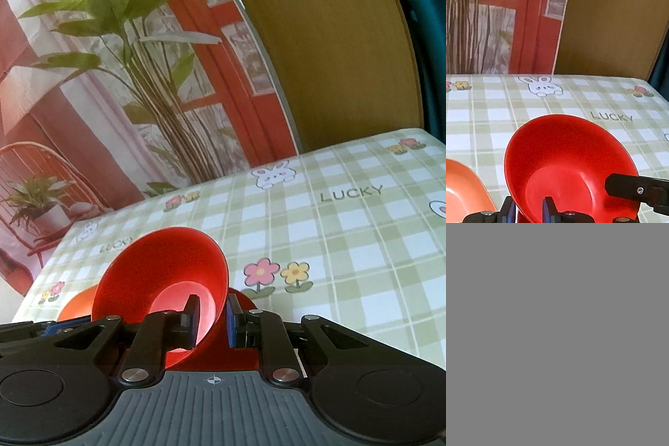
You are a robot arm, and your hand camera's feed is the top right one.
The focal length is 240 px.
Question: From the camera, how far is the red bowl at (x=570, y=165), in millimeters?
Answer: Roughly 222 millimeters.

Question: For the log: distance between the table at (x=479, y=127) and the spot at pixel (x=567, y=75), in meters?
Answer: Roughly 0.282 meters.

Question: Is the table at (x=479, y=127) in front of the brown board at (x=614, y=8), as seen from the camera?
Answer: Yep.

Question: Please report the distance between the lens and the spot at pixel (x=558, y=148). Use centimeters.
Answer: Roughly 21.8 centimeters.

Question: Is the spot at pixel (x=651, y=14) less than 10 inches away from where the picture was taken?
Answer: Nope.

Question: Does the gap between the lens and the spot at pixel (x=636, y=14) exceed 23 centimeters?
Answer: Yep.

